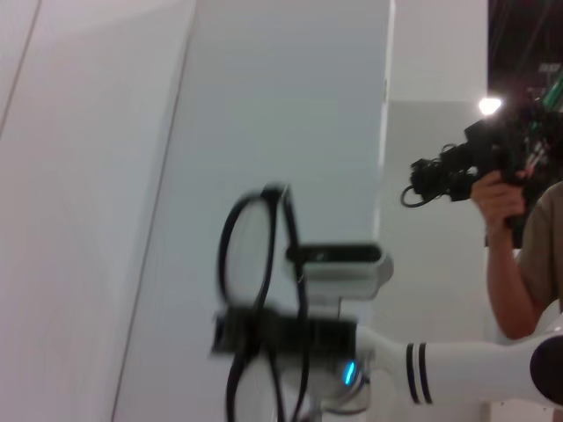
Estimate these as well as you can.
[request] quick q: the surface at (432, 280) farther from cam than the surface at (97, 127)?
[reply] Yep.
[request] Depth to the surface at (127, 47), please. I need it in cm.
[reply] ~83.4cm.
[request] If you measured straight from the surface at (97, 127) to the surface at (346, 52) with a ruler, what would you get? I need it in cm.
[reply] ~47.6cm.
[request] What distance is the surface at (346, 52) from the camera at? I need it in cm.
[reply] ~98.6cm.
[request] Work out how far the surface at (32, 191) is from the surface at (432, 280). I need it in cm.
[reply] ~140.3cm.
